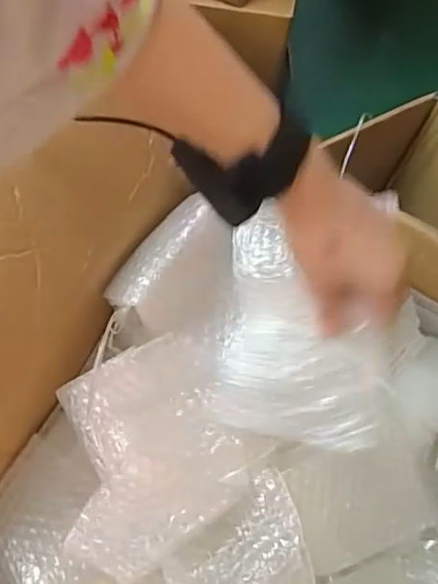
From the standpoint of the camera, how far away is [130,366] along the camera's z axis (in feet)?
1.46

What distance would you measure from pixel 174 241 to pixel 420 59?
117.1 centimetres

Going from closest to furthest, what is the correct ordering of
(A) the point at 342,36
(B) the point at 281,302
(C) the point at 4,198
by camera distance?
1. (C) the point at 4,198
2. (B) the point at 281,302
3. (A) the point at 342,36

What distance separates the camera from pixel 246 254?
0.46 m

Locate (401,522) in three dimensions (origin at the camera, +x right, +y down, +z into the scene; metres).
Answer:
(0.164, 0.207, 0.500)

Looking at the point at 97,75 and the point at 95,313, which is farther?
the point at 95,313

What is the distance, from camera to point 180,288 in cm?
48.0

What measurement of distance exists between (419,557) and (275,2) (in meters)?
0.91

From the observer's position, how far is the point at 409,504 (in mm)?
498

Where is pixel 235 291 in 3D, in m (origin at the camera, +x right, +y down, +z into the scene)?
(0.013, 0.000, 0.472)

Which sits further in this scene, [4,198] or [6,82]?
[4,198]

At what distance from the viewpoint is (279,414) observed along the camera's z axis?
0.41m

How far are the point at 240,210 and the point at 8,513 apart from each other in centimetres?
33.6

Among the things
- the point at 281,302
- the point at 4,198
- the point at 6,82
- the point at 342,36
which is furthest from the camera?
the point at 342,36

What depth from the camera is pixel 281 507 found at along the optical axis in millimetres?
454

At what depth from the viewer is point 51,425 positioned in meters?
0.51

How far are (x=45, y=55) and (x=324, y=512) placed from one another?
1.359ft

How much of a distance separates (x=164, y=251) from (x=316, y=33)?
121.4 cm

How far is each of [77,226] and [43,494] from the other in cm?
23.7

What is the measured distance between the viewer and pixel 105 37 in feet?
0.86

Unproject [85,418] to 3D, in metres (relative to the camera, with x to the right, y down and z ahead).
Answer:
(-0.112, 0.106, 0.457)

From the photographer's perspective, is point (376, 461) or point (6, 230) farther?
point (376, 461)

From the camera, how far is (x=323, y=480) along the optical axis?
0.48 metres
